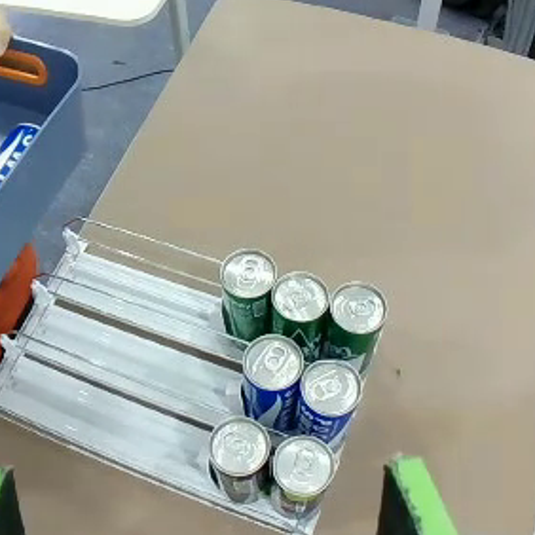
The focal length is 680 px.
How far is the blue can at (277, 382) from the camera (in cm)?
55.9
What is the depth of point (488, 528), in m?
0.61
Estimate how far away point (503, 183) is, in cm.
82.9
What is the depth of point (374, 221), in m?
0.81
